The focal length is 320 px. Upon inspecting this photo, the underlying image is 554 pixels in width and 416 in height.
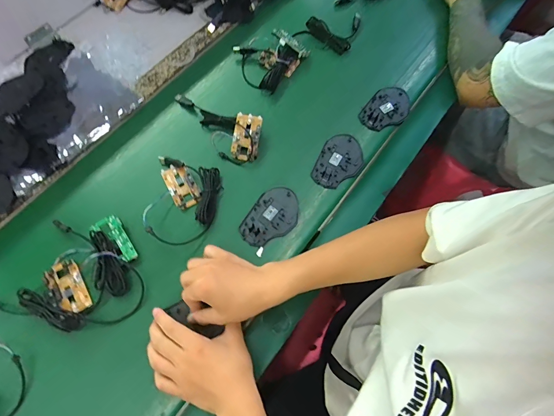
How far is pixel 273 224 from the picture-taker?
52.1 cm

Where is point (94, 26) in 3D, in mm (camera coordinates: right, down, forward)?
(-402, -399, 711)

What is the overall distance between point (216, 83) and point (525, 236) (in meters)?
0.569

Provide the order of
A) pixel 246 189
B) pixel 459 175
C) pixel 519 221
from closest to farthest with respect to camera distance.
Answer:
pixel 519 221 → pixel 246 189 → pixel 459 175

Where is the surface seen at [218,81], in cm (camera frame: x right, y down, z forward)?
(-11.8, -25.3, 64.7)

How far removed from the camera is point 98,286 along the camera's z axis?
0.476 meters

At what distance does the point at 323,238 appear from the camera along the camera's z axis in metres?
0.522

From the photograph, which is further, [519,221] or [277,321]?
[277,321]

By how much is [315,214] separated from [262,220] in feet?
0.281

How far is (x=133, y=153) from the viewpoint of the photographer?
578mm

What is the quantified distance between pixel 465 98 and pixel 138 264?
0.655 m

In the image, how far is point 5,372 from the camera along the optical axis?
443 mm

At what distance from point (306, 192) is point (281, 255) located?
0.116 metres

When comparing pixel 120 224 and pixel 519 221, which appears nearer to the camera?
pixel 519 221

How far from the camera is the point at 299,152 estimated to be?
0.578 meters

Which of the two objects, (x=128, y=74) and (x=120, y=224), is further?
(x=128, y=74)

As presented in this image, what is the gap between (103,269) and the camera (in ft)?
1.566

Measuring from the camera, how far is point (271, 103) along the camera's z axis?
2.063 ft

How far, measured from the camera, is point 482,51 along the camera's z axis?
2.151 ft

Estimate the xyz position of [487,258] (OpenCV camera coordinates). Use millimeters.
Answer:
(193, 46, 295)

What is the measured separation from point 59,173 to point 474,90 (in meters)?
0.751

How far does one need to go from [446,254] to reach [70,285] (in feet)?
1.680

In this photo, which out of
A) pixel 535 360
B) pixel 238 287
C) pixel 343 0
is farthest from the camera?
pixel 343 0
